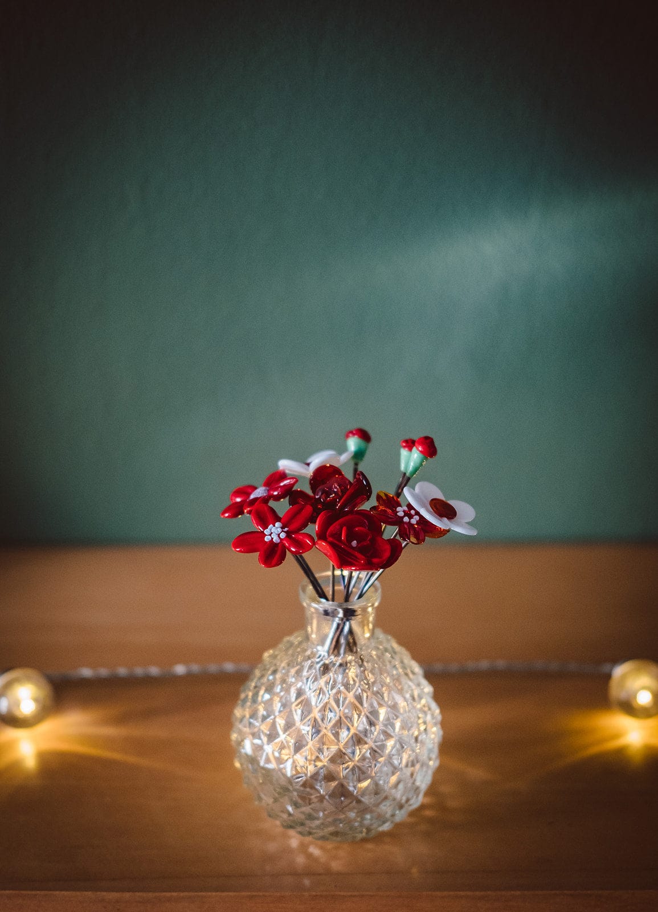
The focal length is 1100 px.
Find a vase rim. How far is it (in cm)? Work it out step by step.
Pixel: (338, 606)
Edges: (299, 595), (378, 604)
Size in the image = √((378 − 299)² + (604 − 595)²) = 80 px
Real size ≈ 3.0 cm
Depth = focal length × real size ÷ size in the image = 1100 × 3.0 ÷ 80 = 41.2 cm
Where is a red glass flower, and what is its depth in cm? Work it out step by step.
Pixel: (355, 541)
Edges: (315, 524), (397, 557)
Size in the image = √((397 − 315)² + (557 − 524)²) = 88 px
Real size ≈ 3.0 cm
Depth = focal length × real size ÷ size in the image = 1100 × 3.0 ÷ 88 = 37.5 cm
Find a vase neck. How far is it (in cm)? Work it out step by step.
Pixel: (339, 621)
Edges: (306, 620), (374, 621)
Size in the image = √((374 − 306)² + (621 − 620)²) = 68 px
Real size ≈ 2.6 cm
Depth = focal length × real size ÷ size in the image = 1100 × 2.6 ÷ 68 = 42.1 cm
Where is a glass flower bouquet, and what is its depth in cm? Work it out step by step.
Pixel: (338, 668)
Edges: (331, 837), (349, 431)
Size in the image = √((349 − 331)² + (837 − 431)²) = 406 px
Real size ≈ 15.4 cm
Depth = focal length × real size ÷ size in the image = 1100 × 15.4 ÷ 406 = 41.7 cm
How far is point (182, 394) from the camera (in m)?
0.633
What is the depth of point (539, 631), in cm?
58.3
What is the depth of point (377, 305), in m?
0.616
